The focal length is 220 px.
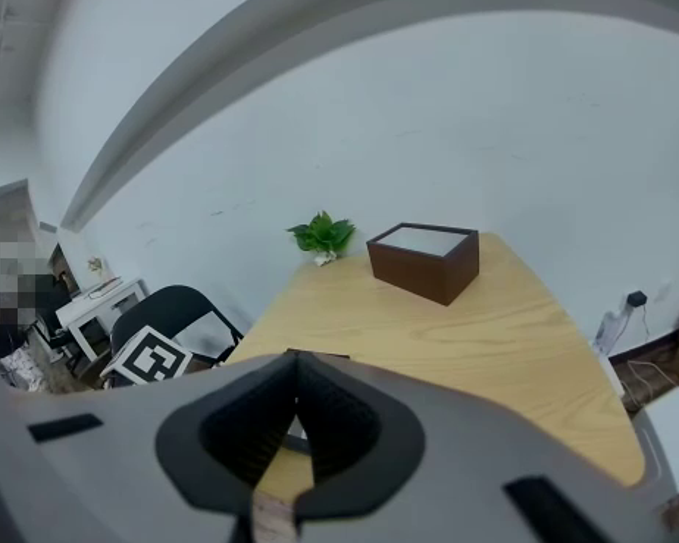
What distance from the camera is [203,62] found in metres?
0.46

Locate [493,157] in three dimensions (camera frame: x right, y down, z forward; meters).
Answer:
(0.438, -0.296, 0.526)

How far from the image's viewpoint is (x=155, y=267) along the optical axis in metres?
1.12

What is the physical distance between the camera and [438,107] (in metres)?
0.50

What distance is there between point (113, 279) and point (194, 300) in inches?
42.39

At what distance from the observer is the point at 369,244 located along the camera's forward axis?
21.09 inches

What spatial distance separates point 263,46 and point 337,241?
698 mm

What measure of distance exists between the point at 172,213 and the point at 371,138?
3.199 ft

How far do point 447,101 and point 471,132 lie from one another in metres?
0.10

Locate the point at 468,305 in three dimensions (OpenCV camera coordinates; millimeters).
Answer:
(245, 68, 410)

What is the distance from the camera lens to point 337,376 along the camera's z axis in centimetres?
8.7

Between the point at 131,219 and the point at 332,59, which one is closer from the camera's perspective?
the point at 332,59

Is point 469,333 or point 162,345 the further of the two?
point 469,333

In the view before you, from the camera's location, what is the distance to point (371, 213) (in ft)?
2.24

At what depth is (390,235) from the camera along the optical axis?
0.56 metres

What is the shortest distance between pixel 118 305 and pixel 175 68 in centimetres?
167.0

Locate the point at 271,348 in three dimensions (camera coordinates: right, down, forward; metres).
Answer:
(-0.135, 0.162, 0.433)

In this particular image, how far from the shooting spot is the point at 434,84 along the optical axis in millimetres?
467

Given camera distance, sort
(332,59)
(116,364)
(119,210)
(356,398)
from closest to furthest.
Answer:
(356,398), (116,364), (332,59), (119,210)

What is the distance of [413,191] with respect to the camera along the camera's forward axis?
24.52 inches

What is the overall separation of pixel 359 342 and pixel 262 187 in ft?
2.01

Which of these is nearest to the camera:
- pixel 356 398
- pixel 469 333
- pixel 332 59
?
pixel 356 398

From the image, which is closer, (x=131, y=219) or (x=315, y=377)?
(x=315, y=377)
